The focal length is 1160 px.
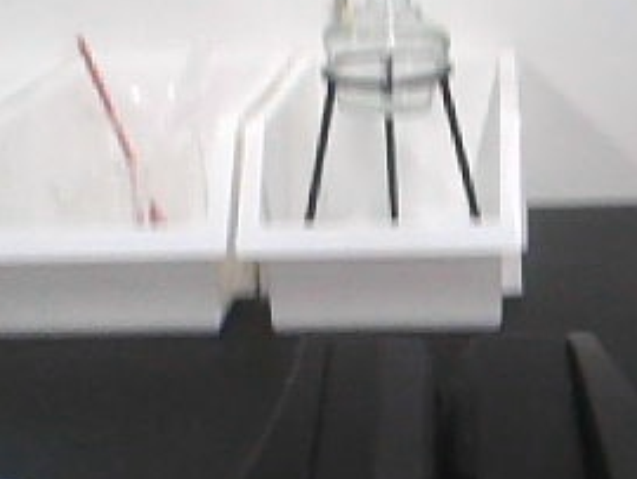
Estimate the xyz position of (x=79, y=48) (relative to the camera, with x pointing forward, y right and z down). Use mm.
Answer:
(835, -167, -135)

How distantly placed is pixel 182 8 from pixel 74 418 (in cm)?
34.4

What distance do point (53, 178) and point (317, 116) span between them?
6.71 inches

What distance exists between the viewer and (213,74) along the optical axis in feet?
2.75

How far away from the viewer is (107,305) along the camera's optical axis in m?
0.68

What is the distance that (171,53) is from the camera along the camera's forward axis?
846 mm

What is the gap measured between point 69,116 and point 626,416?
2.376 feet

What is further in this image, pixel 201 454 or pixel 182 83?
pixel 182 83

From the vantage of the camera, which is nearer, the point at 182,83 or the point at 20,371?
the point at 20,371

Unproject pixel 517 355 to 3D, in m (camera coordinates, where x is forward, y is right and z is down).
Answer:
(0.109, 0.019, 0.011)

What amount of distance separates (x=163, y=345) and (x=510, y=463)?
58.2 cm

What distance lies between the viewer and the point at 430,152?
0.81 m

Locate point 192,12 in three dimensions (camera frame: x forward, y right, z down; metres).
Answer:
(0.832, -0.089, -0.162)

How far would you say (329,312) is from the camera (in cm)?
66.3

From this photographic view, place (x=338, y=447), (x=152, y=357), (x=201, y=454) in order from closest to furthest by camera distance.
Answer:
(x=338, y=447) < (x=201, y=454) < (x=152, y=357)

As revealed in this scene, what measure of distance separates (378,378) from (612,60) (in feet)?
2.42

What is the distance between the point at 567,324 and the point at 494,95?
0.576 feet

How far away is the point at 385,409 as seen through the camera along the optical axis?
102 millimetres

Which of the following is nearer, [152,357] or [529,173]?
[152,357]

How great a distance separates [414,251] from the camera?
0.62m

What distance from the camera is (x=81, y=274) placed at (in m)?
0.67

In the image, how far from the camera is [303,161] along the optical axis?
731mm

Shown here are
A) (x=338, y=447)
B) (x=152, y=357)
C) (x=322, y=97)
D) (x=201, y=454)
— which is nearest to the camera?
(x=338, y=447)
